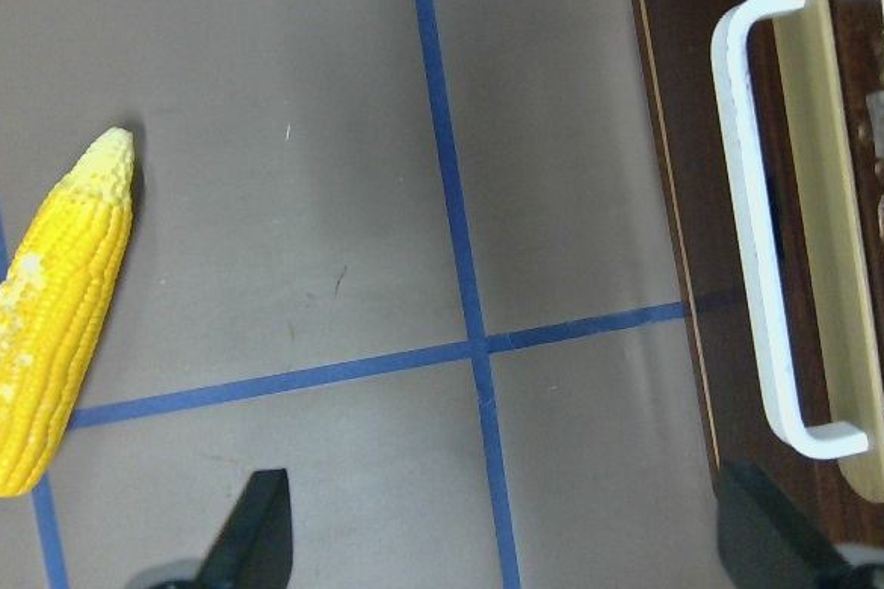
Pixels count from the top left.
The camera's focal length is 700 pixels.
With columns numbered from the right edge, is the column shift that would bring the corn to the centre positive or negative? negative
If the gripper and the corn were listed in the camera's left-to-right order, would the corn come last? no
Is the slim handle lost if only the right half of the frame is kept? no
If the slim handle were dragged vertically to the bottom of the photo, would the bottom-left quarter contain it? no
